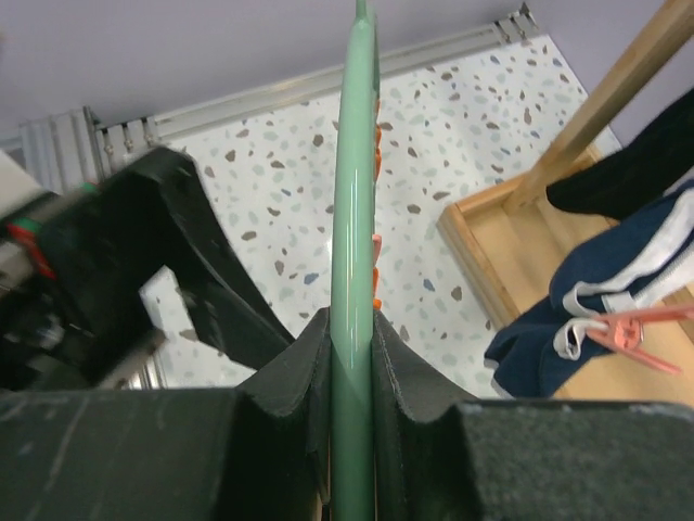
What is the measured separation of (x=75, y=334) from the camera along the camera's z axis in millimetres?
166

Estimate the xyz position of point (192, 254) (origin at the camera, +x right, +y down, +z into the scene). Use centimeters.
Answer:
(-6.4, -0.5, 16.8)

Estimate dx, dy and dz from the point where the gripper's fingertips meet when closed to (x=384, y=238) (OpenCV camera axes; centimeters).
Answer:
(4.0, -5.7, 43.0)

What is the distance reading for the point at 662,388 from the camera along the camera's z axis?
0.523 meters

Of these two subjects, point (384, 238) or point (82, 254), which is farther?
point (384, 238)

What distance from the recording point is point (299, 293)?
21.72 inches

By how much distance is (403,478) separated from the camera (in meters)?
0.057

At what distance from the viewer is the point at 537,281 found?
562 mm

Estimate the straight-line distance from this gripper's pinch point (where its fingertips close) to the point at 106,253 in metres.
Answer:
0.091

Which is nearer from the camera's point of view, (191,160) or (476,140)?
(191,160)

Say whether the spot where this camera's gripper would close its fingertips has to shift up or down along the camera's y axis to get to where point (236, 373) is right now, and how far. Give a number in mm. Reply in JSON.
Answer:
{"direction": "down", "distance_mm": 112}

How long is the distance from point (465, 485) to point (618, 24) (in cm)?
74.6

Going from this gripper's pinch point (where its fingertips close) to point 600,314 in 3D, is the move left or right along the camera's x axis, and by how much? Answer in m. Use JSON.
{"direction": "right", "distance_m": 0.151}

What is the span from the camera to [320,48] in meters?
0.676

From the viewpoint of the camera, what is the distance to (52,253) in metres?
0.134

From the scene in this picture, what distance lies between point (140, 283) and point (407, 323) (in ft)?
1.338

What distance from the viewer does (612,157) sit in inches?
15.14

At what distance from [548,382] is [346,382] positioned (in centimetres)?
22.0

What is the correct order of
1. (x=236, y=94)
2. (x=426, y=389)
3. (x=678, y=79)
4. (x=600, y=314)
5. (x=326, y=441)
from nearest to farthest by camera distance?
1. (x=426, y=389)
2. (x=326, y=441)
3. (x=600, y=314)
4. (x=678, y=79)
5. (x=236, y=94)

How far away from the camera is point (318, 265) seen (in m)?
0.565

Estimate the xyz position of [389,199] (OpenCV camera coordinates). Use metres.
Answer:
(0.048, -0.095, 0.598)

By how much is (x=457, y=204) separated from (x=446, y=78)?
0.251m

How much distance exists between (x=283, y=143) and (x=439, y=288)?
0.305 metres

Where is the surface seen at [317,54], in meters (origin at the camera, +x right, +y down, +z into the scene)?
(-0.062, -0.342, 0.685)

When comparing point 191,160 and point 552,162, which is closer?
point 191,160

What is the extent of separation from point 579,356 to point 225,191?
1.612 feet

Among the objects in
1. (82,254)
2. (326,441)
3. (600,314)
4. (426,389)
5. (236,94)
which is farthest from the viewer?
(236,94)
